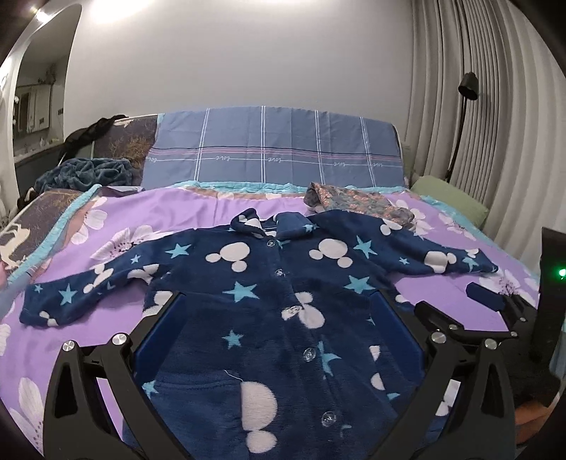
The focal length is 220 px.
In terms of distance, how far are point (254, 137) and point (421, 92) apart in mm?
1363

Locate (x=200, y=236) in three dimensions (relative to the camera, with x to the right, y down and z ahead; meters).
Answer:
(-0.173, 0.013, 0.449)

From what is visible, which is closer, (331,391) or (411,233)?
(331,391)

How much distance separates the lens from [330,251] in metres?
0.44

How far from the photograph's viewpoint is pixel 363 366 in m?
0.21

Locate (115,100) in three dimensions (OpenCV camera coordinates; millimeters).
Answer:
(-1102, -865, 929)

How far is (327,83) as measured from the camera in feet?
3.82

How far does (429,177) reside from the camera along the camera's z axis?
1150mm

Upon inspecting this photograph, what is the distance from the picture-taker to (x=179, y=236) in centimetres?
44.1

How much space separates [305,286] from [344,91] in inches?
54.75

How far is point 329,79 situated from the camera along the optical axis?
45.46 inches

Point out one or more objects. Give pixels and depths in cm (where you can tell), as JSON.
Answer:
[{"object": "blue checked pillow", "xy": [272, 149], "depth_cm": 105.1}, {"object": "folded patterned garment", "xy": [357, 200], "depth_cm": 60.0}, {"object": "small navy fleece jacket", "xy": [269, 283], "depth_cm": 34.1}, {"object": "black lamp", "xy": [467, 88]}, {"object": "curtain", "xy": [495, 124]}, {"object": "green cushion", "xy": [449, 200], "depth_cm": 92.4}]

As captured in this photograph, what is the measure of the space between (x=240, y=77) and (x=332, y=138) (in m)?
0.67

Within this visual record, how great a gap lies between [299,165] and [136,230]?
0.82 m

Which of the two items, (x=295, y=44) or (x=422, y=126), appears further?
(x=422, y=126)

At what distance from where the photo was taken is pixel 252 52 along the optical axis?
1006 millimetres

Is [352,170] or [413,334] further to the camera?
[352,170]

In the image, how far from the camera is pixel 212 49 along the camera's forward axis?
3.113 feet
